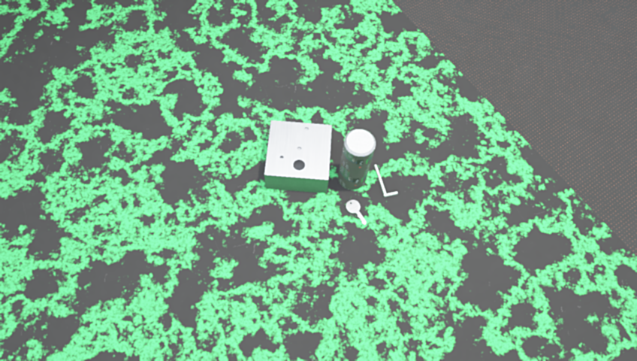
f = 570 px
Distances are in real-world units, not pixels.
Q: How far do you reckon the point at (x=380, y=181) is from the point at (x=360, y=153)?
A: ~140 millimetres
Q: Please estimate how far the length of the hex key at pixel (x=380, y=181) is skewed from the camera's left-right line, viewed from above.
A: ~76 deg
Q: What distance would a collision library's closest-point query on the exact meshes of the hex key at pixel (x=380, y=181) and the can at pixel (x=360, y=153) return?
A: ~22 millimetres
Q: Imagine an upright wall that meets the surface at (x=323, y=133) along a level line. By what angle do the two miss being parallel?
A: ~90 deg
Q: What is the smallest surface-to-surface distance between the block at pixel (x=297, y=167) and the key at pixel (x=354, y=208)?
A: ~43 millimetres
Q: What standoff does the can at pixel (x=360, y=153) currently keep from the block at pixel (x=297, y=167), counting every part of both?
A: ~20 millimetres
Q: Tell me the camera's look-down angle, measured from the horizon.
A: ~63 deg
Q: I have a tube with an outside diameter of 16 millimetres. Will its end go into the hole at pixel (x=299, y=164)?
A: yes
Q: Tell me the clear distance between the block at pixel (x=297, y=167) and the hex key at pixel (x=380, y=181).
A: ~87 millimetres
